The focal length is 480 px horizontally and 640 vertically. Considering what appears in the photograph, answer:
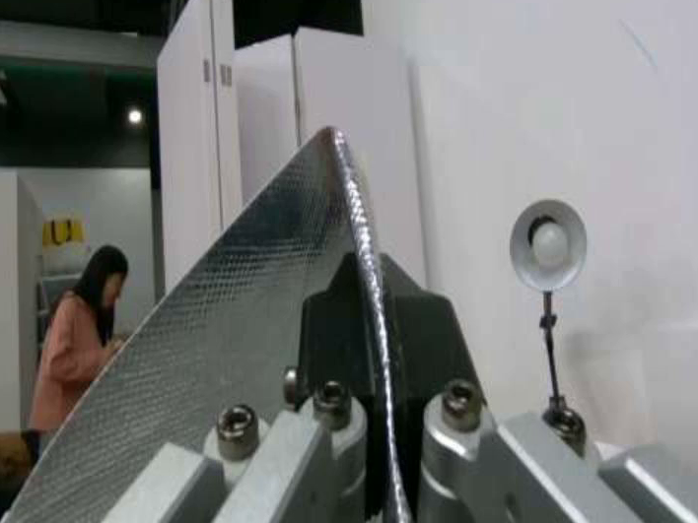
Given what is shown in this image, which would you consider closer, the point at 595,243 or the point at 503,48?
the point at 595,243

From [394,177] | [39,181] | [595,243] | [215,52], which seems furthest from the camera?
[39,181]

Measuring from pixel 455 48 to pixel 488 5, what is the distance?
0.494 ft

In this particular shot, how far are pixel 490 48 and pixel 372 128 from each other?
410mm

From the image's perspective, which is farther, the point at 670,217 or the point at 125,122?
the point at 125,122

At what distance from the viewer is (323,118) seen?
151.6 cm

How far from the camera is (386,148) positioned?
159.7cm

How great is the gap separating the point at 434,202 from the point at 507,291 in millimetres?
372

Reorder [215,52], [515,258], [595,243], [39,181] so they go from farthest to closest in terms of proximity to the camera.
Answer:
[39,181], [215,52], [595,243], [515,258]

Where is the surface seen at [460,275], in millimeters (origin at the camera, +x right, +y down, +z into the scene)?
(342, 33, 1494)

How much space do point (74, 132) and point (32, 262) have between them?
2480 millimetres

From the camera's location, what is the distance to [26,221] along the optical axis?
10.694 feet

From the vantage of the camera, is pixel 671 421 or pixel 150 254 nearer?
pixel 671 421

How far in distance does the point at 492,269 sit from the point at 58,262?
3.41 meters

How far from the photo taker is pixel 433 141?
159.8 cm

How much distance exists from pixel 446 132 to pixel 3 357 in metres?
2.99

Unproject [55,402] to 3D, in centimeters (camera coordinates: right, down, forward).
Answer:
(-139.7, 50.4, 221.7)

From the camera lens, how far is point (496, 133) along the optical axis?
4.400 feet

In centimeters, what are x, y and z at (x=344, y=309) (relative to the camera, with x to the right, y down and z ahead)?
(-0.1, 0.9, 11.8)

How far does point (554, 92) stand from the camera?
3.806 feet

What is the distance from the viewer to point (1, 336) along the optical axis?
9.754ft

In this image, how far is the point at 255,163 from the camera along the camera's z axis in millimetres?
1483

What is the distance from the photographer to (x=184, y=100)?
1.34 m
